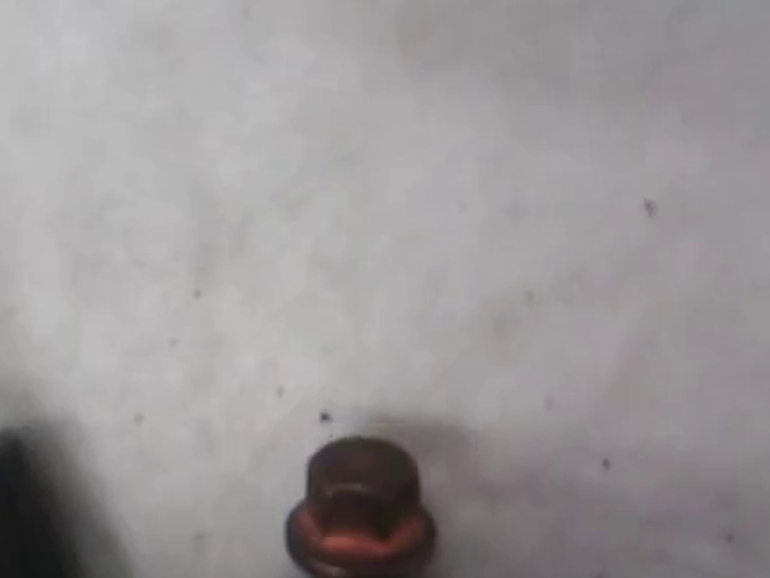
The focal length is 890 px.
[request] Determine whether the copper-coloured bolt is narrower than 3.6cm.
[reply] yes
